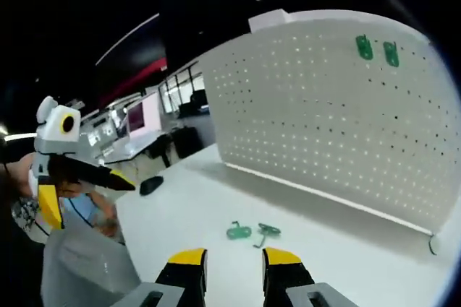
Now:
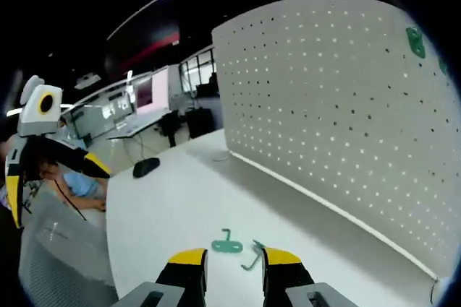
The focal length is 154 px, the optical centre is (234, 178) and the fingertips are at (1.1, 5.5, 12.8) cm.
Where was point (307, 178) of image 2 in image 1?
[302, 175]
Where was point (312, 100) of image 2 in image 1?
[294, 111]
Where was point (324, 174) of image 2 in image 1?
[316, 170]
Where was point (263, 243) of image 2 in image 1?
[268, 224]
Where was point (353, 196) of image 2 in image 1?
[346, 184]
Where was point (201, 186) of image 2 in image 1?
[206, 194]
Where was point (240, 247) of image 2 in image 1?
[249, 231]
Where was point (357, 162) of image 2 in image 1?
[343, 156]
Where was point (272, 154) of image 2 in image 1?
[264, 160]
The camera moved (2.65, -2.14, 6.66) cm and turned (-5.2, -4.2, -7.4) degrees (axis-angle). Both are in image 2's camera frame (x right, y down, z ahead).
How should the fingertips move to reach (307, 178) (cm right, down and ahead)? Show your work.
Match in image 1: (302, 175)
Lens distortion: too large to triangulate
Depth ≈ 26.4 cm
Right of the camera ≈ 13.7 cm
Down from the camera ≈ 0.0 cm
Offset = (right, down, depth) − fingertips = (13.7, 0.0, 26.4) − (1.1, 5.5, 12.8) = (12.6, -5.5, 13.6) cm
Would closing now pinch that exact spot? no
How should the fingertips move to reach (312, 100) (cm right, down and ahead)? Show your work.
Match in image 1: (294, 111)
Lens distortion: too large to triangulate
Depth ≈ 18.8 cm
Right of the camera ≈ 11.7 cm
Down from the camera ≈ -11.8 cm
Offset = (right, down, depth) − fingertips = (11.7, -11.8, 18.8) − (1.1, 5.5, 12.8) = (10.6, -17.3, 6.0) cm
Would closing now pinch that exact spot? no
